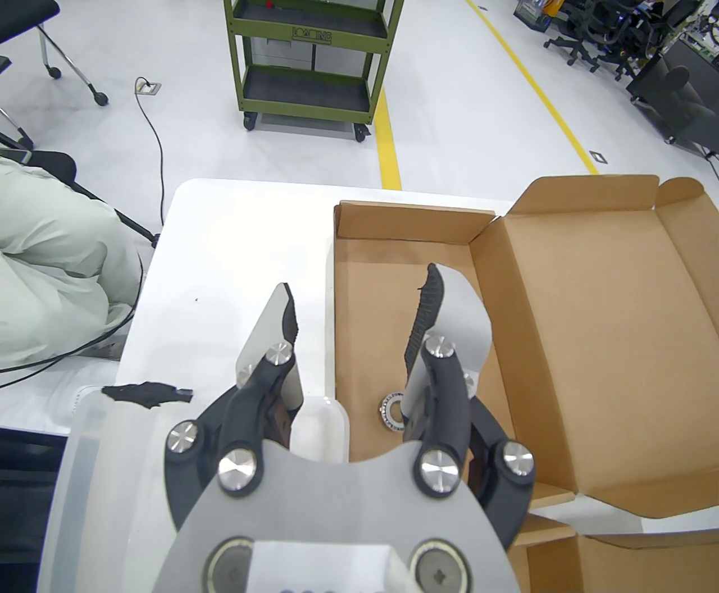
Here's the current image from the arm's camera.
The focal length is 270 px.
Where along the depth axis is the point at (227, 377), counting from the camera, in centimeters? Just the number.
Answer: 28.6
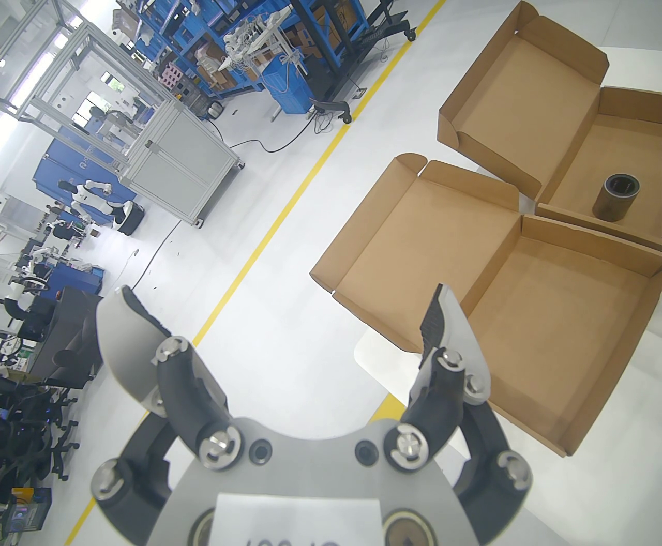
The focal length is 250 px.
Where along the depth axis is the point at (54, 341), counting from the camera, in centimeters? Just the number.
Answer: 198.6
